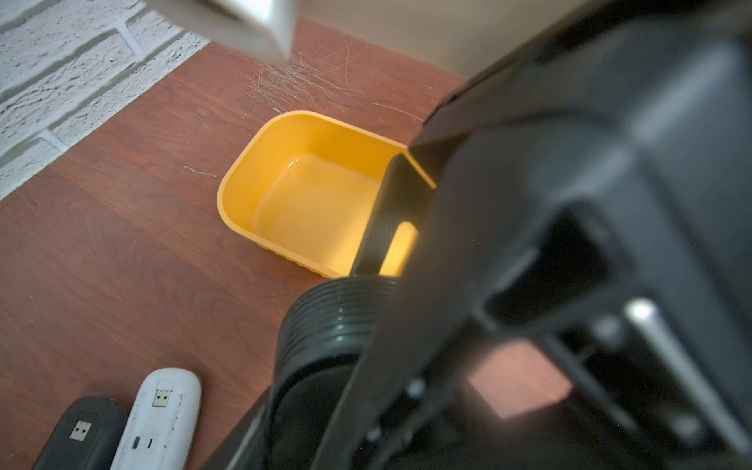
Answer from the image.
The camera depth at the clean white mouse is 228 millimetres.
The vertical component of the clean white mouse's offset from the gripper axis, in the wrist image, is 152 millimetres down.
To bring the tool in line with the clean white mouse, nudge it left.
